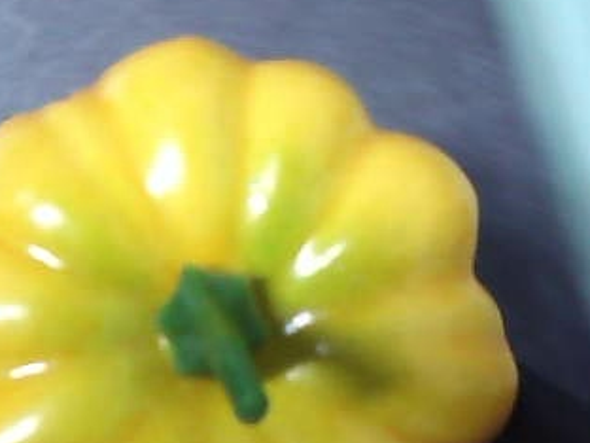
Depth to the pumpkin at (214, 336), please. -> About 8 cm.
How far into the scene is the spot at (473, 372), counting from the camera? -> It's 10 cm away.
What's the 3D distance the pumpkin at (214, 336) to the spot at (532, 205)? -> My estimate is 14 cm.
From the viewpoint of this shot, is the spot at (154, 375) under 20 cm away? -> Yes
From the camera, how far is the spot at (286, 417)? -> 9 cm.
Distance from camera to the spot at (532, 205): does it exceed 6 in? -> Yes
